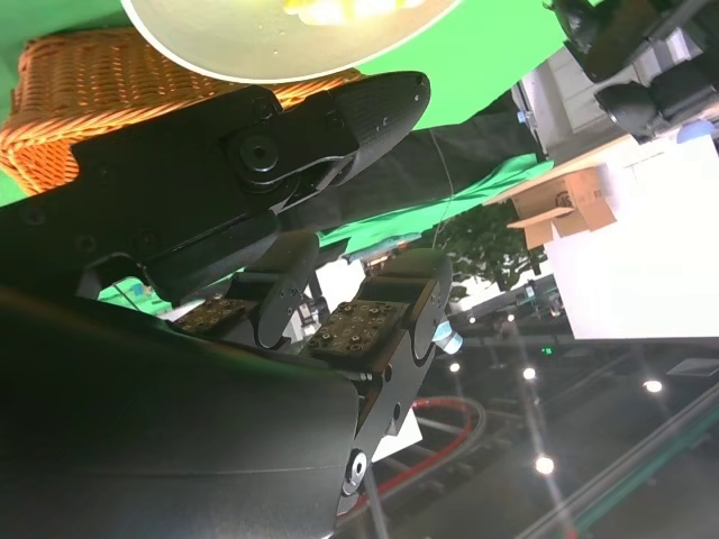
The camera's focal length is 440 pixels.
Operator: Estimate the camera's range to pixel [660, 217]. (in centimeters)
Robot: Roughly 218.3 cm.
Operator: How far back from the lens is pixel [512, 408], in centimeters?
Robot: Roughly 483.3 cm.
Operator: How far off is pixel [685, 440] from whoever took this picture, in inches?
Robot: Roughly 137.0 in.
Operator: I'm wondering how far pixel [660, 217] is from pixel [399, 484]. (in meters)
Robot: Roughly 3.575 m.
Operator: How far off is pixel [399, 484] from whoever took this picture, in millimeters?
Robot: Roughly 4476 mm.
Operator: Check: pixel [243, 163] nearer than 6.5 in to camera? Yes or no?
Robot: Yes.
